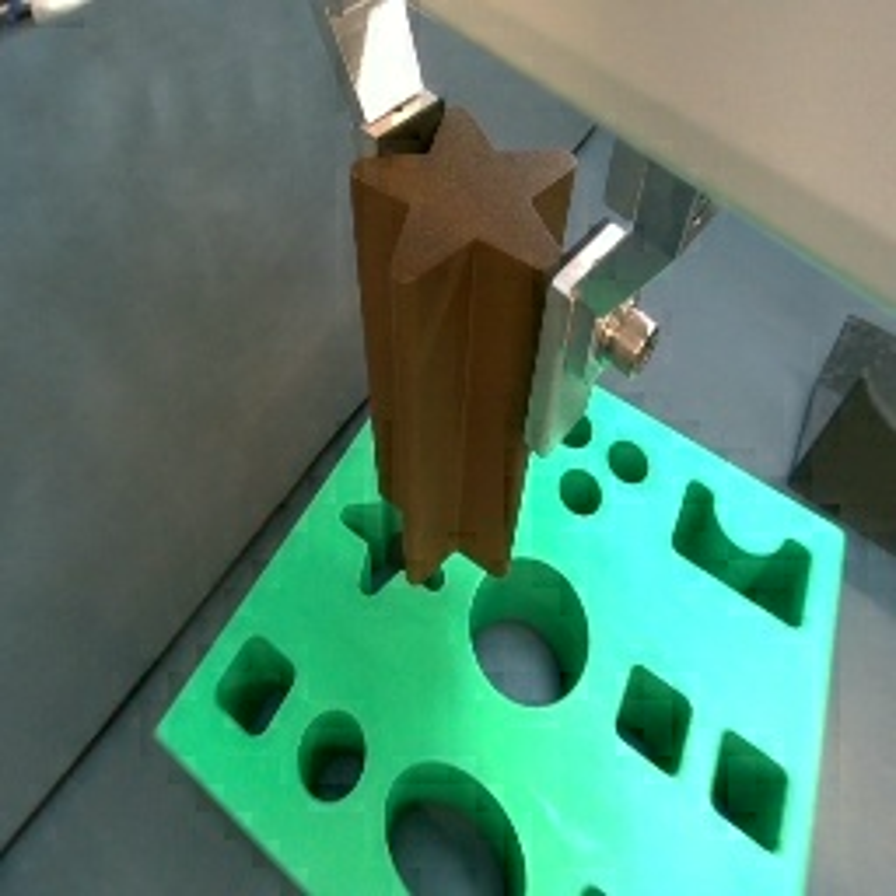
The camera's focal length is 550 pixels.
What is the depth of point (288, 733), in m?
0.214
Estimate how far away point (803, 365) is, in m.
0.395
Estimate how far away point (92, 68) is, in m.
0.255
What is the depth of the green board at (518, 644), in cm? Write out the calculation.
True size ~ 26.8 cm
Edges: (215, 644), (831, 644)
Apparent size = 831 - 215 = 616 px
Distance from the camera = focal length * true size / apparent size = 550 * 26.8 / 616 = 23.9 cm
